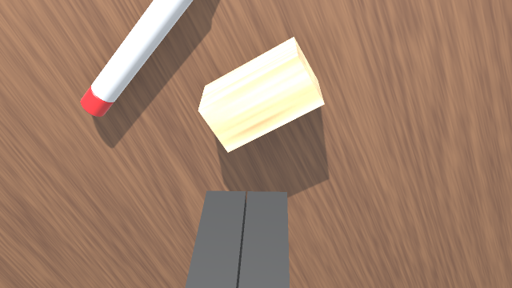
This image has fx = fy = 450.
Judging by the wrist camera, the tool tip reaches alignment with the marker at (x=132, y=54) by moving up.
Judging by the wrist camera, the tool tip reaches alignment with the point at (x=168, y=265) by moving down.
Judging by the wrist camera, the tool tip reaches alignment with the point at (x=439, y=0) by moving up.
